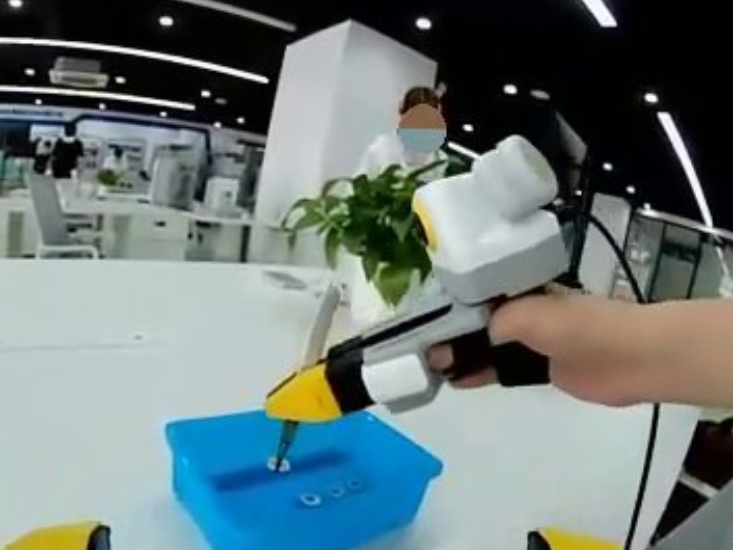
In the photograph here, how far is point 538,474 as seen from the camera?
1.307 feet

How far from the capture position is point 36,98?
12.954 feet

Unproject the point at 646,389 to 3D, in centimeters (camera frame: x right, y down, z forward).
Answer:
(14.3, 5.3, 18.4)

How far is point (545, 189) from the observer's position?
0.201 metres

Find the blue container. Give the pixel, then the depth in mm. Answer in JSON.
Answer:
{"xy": [252, 546], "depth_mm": 192}

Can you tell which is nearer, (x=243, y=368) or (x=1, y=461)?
(x=1, y=461)

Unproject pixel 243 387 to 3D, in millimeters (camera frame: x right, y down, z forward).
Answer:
(-138, 126, 470)

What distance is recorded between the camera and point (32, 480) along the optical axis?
224 millimetres

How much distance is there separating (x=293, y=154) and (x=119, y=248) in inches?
61.55

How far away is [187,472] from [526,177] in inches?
9.83

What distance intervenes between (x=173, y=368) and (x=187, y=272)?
557 millimetres

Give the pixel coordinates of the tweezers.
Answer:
(322, 324)

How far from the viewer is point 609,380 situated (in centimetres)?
19.4

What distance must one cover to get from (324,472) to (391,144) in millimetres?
1604

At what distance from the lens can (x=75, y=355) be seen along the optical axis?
17.12 inches

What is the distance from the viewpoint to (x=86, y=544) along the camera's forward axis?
7.1cm

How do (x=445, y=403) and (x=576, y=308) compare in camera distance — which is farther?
(x=445, y=403)

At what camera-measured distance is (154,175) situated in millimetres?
3203

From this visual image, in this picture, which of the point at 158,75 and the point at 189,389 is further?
the point at 158,75

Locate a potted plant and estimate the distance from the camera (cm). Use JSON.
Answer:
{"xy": [370, 227], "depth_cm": 76.1}
